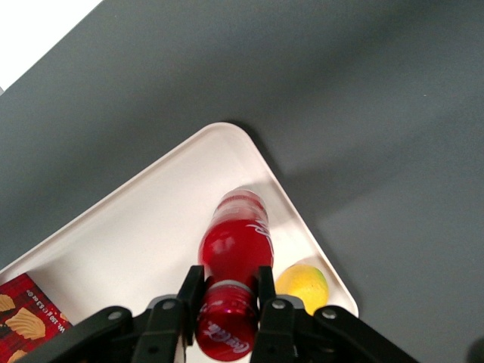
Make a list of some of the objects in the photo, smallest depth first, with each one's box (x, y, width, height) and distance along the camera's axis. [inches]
1. yellow lemon: [275, 264, 54, 51], 10.5 in
2. red cookie box: [0, 273, 72, 90], 12.5 in
3. white tray: [0, 123, 358, 201], 12.8 in

